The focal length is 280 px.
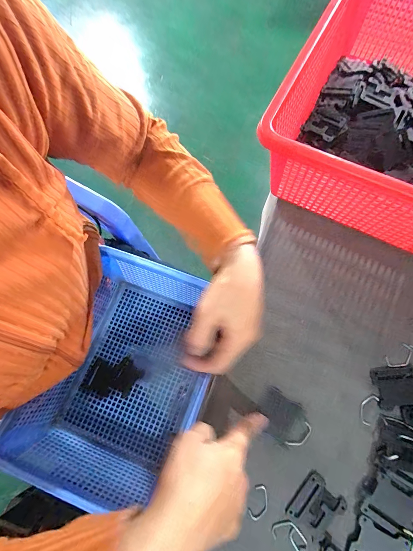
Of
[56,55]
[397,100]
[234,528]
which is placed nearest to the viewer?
[56,55]

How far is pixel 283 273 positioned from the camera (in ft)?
1.190

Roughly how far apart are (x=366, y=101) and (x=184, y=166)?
333mm

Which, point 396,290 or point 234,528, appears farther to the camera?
point 396,290

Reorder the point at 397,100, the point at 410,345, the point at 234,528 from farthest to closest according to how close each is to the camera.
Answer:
the point at 397,100 > the point at 410,345 > the point at 234,528

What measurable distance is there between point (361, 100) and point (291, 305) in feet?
1.125

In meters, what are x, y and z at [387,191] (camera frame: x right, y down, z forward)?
(0.176, -0.082, 0.269)

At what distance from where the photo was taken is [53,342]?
26.0 cm

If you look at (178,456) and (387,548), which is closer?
(178,456)

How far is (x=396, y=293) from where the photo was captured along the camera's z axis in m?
0.357

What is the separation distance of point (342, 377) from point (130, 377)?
317 millimetres

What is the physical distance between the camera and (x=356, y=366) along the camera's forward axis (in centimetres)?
33.2

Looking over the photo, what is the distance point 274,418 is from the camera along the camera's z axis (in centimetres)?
31.2

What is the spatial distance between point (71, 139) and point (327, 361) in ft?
1.178

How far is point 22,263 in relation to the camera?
0.673 ft

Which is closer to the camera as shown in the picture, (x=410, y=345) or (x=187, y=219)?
(x=187, y=219)

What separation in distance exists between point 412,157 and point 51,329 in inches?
20.40

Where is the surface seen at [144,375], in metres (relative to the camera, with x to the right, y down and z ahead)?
(-0.102, 0.164, 0.453)

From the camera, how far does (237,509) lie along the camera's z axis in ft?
0.742

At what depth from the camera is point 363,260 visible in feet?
1.225

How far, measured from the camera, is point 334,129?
406 millimetres

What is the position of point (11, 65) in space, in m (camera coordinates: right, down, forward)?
(-0.116, -0.124, 0.163)

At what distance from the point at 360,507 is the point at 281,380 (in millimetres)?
140
